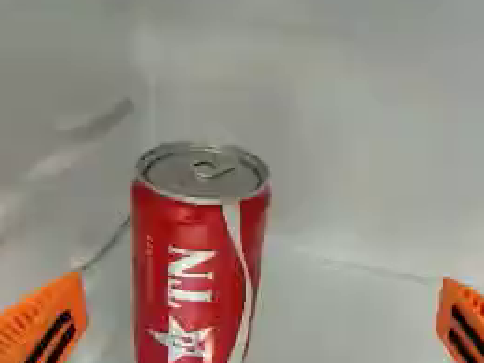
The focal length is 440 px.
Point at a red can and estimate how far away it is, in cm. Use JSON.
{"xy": [200, 267], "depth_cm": 17.1}
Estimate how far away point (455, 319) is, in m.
0.169
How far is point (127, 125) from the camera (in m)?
0.287
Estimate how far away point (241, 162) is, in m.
0.190
